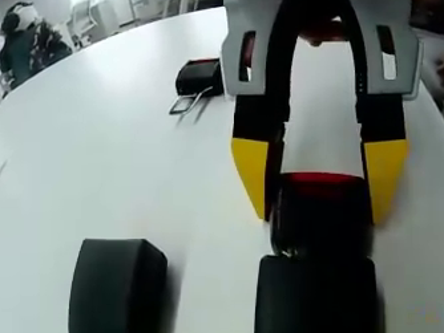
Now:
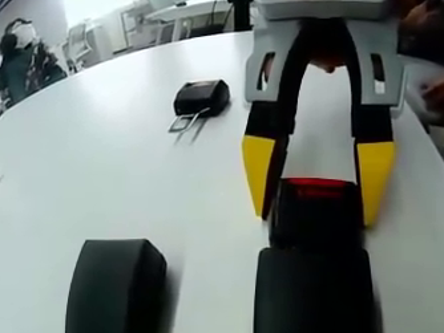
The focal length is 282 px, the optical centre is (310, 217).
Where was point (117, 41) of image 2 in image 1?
[123, 15]
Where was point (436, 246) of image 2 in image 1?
out of view
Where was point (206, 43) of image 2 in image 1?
[212, 15]
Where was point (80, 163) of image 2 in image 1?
[80, 149]
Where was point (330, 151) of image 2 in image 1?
[335, 139]
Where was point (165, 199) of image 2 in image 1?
[166, 188]
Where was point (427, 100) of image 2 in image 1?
[442, 75]
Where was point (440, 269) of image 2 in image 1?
out of view
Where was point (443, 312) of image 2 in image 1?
out of view
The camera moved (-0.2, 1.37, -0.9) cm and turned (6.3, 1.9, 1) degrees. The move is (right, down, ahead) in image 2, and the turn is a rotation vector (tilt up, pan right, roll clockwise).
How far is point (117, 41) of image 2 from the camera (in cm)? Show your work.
Match in image 1: (123, 15)
Lens distortion: too large to triangulate
Depth: about 283.7 cm
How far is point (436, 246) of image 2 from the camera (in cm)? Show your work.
Match in image 1: out of view, so can't triangulate
Depth: about 16.4 cm
